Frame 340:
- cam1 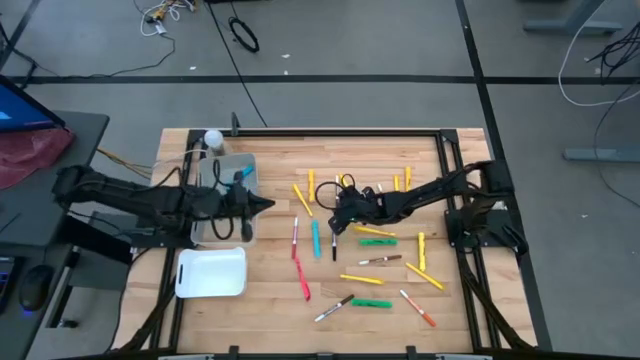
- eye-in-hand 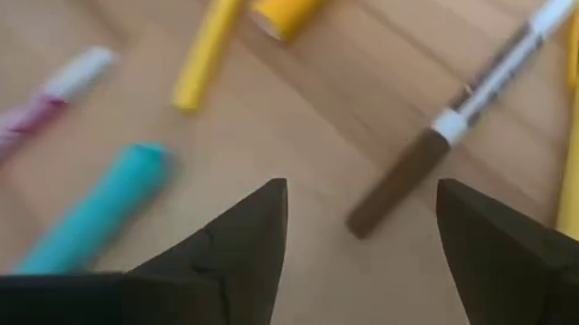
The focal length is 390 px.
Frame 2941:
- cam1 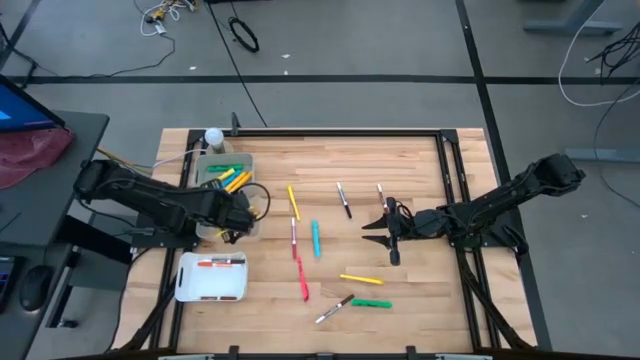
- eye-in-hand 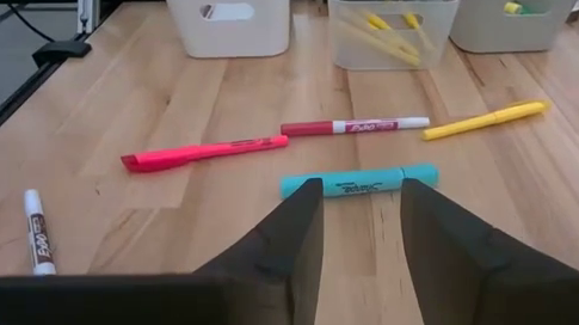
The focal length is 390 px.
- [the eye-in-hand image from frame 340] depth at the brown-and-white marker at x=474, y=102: 151 millimeters
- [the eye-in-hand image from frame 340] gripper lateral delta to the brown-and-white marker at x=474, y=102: 46 millimeters to the right
